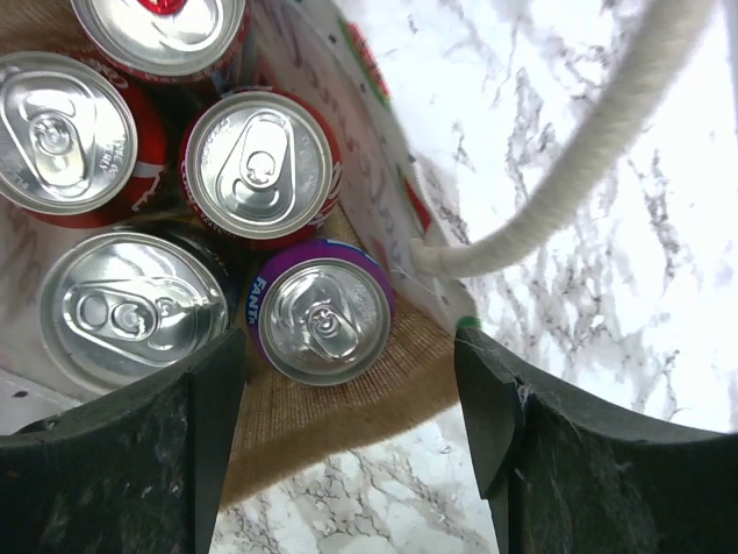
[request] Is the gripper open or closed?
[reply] It is open.
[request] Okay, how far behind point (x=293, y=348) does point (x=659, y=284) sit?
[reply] 7in.
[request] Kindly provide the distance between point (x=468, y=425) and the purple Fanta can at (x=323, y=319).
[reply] 3in.
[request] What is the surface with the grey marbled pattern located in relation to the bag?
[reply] The marbled surface is underneath the bag.
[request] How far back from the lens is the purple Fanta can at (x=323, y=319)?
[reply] 7in.
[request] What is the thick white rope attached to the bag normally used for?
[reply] It is normally used as a handle for carrying the bag.
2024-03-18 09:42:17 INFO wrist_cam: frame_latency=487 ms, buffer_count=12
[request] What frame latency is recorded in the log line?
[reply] The recorded frame latency is 487 ms.
